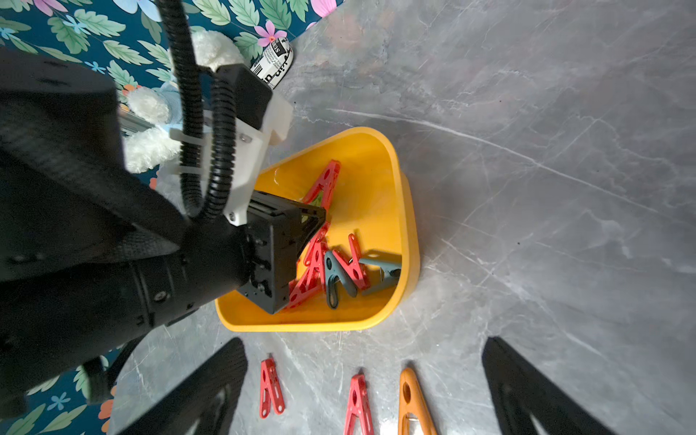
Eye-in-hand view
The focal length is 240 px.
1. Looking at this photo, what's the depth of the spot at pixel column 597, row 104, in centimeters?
Roughly 19.1 centimeters.
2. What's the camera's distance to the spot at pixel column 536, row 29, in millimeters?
Around 227 millimeters.
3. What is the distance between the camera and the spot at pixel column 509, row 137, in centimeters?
The spot at pixel column 509, row 137 sits about 22.0 centimeters away.
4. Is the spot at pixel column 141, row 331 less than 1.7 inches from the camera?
nope
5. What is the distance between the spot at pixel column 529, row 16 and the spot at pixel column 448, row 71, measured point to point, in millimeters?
roughly 80 millimeters
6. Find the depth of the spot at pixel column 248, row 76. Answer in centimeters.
14.6 centimeters from the camera.
